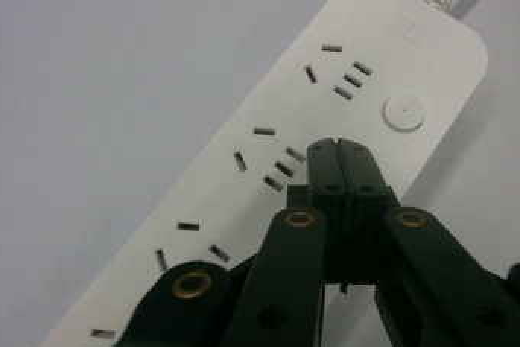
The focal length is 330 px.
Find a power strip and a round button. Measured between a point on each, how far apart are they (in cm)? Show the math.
Power strip: at (371, 82), depth ~ 12.2 cm
Round button: at (405, 111), depth ~ 11.8 cm
Offset in the image plane ~ 1.6 cm
Depth offset = 12.2 - 11.8 = 0.4 cm
Total distance = sqrt(offset in the image plane**2 + depth offset**2) = sqrt(1.6**2 + 0.4**2) = 1.6 cm
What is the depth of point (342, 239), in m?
0.083
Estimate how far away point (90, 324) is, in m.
0.103
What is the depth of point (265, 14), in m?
0.169
